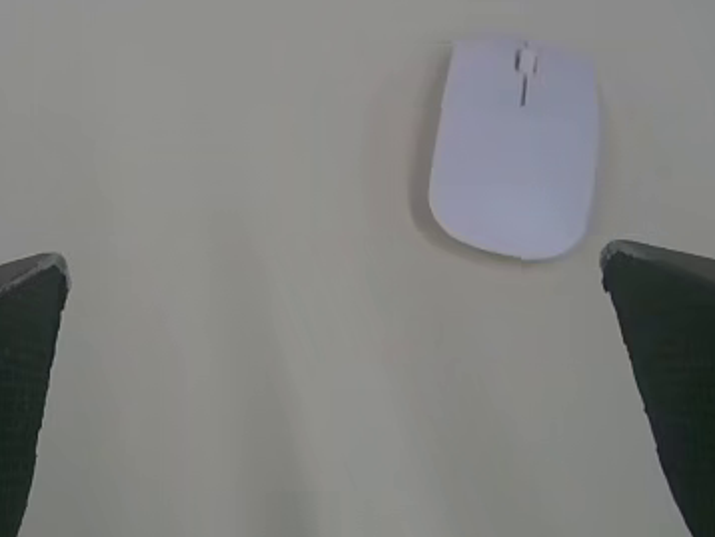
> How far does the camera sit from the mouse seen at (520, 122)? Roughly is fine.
290 millimeters from the camera.
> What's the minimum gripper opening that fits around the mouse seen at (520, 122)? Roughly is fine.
I'd say 56 millimeters.
